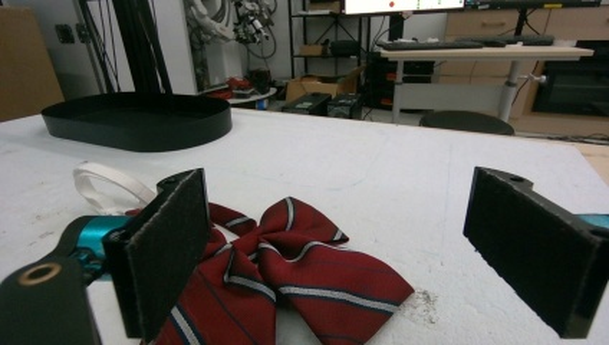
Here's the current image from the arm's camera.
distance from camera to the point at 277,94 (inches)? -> 136.2 in
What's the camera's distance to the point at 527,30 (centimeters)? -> 171.9 cm
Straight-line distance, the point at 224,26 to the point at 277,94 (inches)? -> 35.2 in
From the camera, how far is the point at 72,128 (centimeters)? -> 39.9 cm
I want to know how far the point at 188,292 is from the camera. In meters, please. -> 0.156 m
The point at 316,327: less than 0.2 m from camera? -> yes
